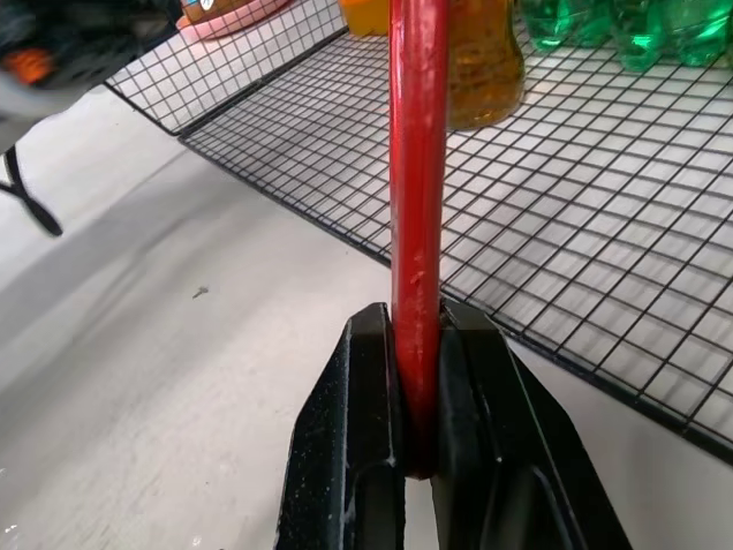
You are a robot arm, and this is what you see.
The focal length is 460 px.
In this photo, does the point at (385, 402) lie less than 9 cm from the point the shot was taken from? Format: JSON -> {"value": true}
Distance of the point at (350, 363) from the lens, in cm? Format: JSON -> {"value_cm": 7.0}
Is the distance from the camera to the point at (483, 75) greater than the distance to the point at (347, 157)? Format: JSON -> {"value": false}
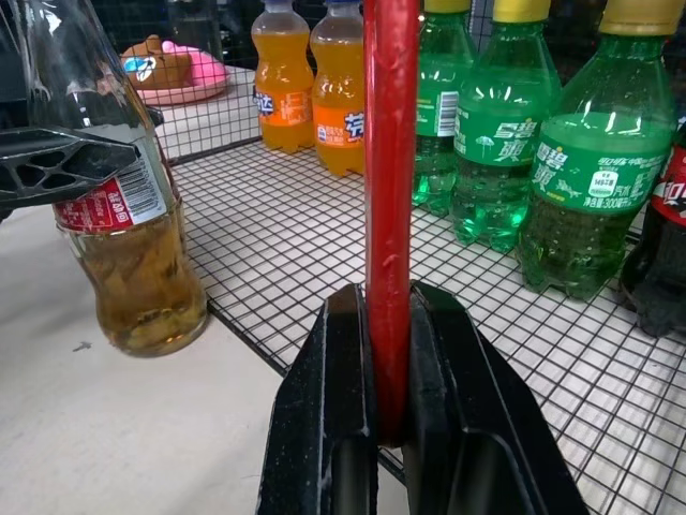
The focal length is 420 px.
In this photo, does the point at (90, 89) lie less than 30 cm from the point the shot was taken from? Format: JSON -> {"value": true}
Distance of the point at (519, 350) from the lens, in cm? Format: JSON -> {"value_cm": 22.4}
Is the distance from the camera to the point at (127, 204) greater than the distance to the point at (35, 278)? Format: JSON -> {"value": false}
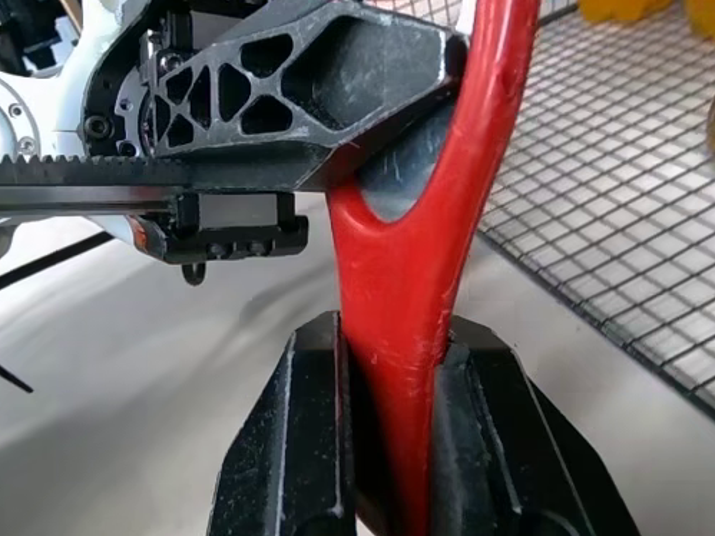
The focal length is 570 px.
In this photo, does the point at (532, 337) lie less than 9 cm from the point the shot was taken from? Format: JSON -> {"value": false}
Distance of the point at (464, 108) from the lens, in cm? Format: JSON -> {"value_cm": 6.1}
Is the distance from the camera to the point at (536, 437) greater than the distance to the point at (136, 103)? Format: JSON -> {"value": false}
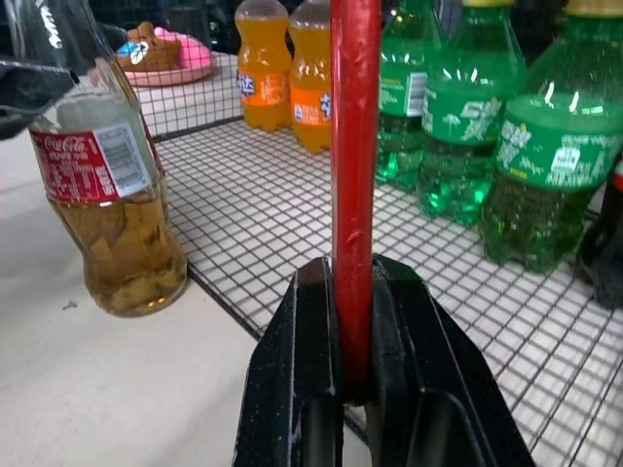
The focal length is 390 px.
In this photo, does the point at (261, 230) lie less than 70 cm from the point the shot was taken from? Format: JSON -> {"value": true}
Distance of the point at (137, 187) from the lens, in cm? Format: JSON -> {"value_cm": 19.0}
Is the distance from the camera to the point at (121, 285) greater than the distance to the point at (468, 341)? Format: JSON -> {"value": true}
